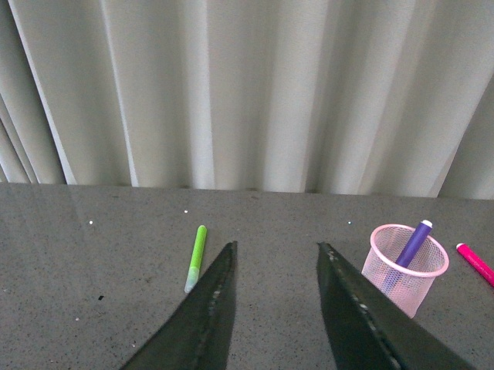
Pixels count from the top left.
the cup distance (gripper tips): 0.325 meters.
